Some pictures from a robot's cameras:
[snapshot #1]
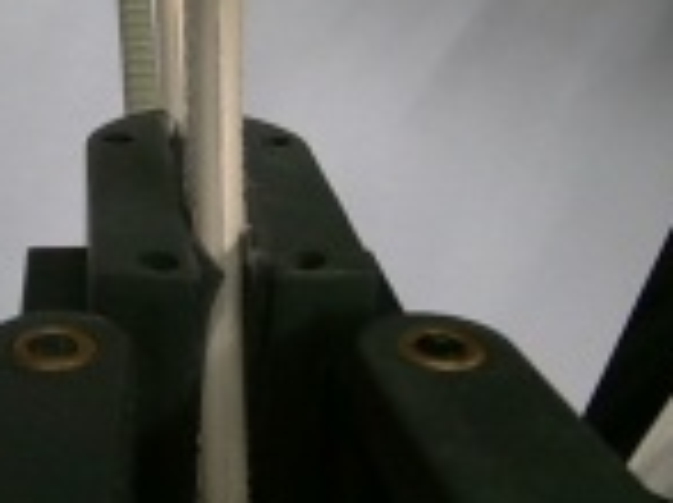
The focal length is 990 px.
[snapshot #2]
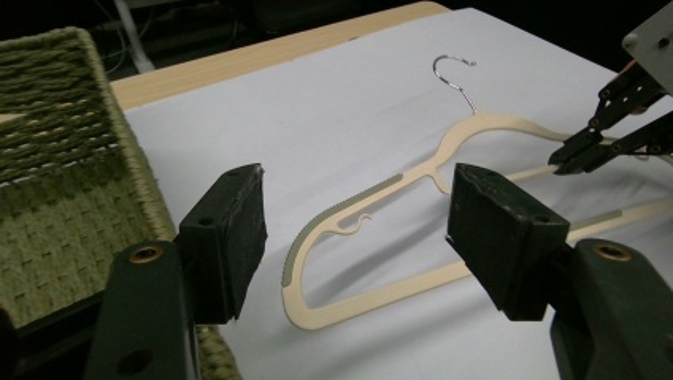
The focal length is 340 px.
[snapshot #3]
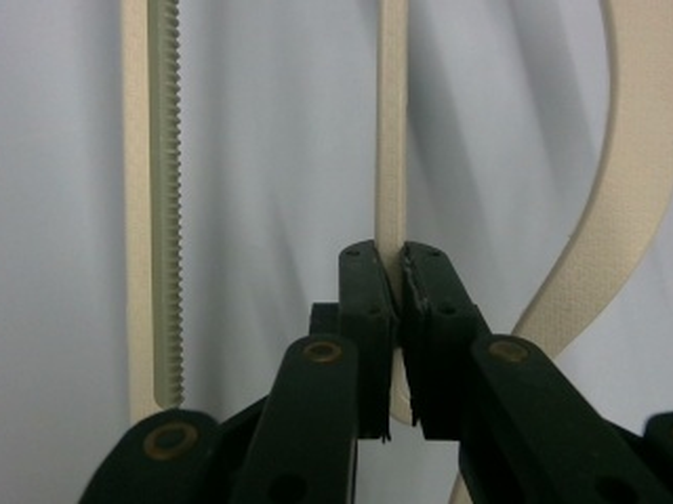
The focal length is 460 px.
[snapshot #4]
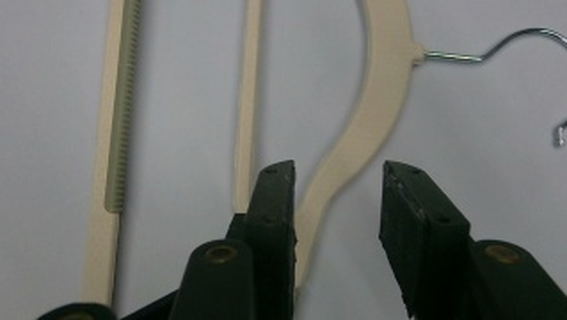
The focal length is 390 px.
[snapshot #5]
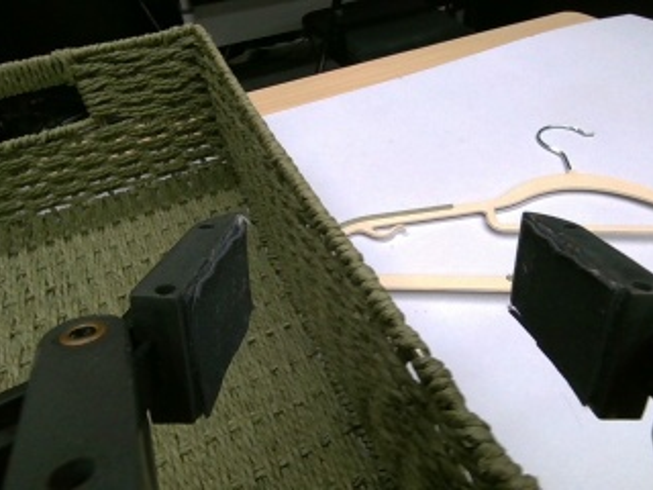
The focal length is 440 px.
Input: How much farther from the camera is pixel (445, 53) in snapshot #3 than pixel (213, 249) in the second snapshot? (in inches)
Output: 3.1 inches
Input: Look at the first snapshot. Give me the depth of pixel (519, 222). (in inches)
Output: 12.6 inches
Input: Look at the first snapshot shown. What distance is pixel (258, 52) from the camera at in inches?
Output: 11.5 inches
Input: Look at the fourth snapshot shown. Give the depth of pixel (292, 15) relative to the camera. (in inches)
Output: 6.6 inches
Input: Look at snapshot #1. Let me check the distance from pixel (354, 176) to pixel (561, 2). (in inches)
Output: 4.8 inches
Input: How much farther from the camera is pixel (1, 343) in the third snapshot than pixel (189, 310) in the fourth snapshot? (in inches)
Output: 2.7 inches
